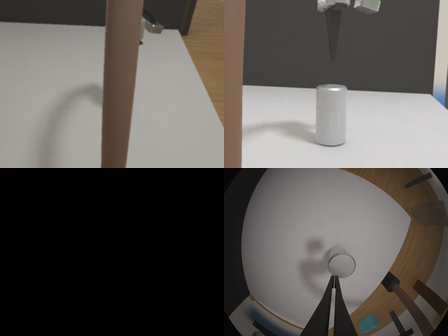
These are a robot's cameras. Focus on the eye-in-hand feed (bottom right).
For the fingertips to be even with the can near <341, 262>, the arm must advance 2.0 in.
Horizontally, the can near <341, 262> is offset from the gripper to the right.
